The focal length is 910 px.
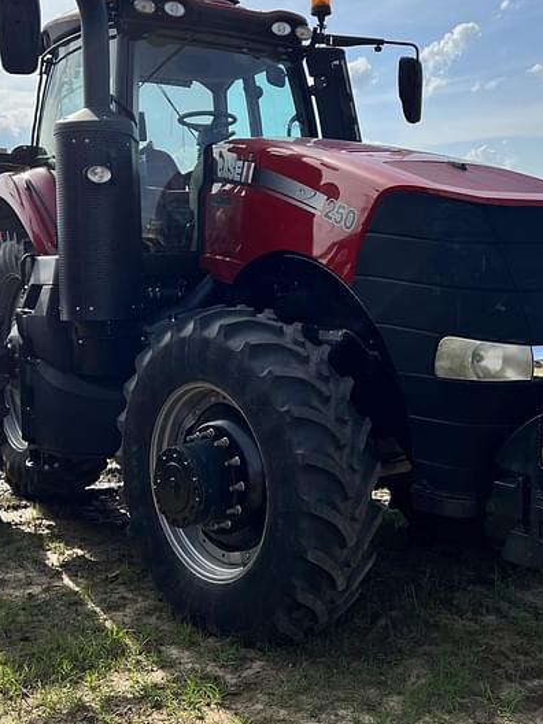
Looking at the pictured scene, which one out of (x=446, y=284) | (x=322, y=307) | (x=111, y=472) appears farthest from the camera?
(x=111, y=472)

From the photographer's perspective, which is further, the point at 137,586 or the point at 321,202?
the point at 137,586

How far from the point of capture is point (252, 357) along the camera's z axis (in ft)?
10.1

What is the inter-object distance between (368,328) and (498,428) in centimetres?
66

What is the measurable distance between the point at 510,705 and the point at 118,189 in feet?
7.95

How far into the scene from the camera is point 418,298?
3.06 m

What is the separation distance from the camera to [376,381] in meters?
3.53

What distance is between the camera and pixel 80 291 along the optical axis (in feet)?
12.5

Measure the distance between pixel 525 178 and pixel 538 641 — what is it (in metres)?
1.81

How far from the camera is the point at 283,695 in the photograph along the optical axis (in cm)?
300

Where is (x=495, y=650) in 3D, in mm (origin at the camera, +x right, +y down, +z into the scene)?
(818, 1049, 3345)

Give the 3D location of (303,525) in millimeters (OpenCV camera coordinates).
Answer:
(105, 522, 2944)

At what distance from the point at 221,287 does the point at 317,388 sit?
112 cm

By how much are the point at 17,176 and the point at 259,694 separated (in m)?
3.29

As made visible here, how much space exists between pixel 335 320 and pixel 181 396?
675 mm

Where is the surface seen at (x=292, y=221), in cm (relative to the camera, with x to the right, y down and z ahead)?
(8, -54, 346)

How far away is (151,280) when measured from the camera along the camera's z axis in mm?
4162

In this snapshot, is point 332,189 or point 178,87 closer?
point 332,189

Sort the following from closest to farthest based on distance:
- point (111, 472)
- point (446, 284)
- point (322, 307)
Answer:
point (446, 284) < point (322, 307) < point (111, 472)

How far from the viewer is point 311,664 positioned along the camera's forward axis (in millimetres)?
3184

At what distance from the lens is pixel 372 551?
3.09 m

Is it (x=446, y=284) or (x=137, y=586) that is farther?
(x=137, y=586)

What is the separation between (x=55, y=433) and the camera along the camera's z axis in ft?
13.9
